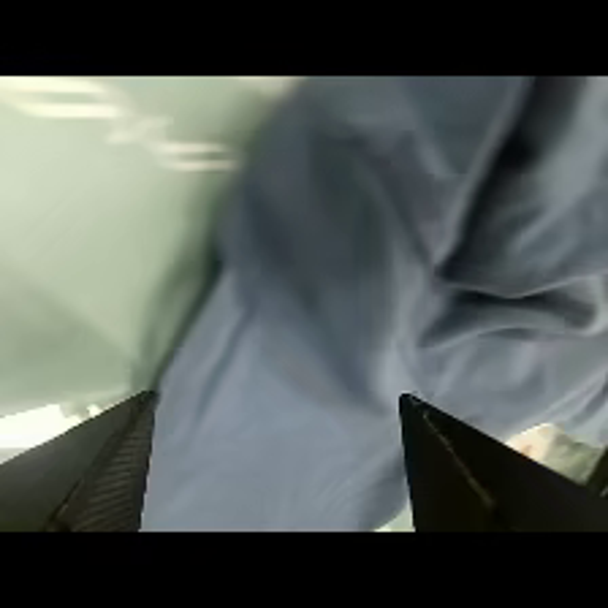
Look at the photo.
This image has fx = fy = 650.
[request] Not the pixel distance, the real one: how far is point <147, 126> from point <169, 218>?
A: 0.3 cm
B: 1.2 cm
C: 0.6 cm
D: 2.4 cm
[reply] D
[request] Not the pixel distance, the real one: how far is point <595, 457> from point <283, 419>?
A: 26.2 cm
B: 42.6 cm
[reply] B
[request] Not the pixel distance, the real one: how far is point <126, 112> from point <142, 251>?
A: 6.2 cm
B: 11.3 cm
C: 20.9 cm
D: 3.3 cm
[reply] D
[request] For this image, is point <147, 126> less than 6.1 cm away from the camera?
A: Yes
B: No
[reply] B
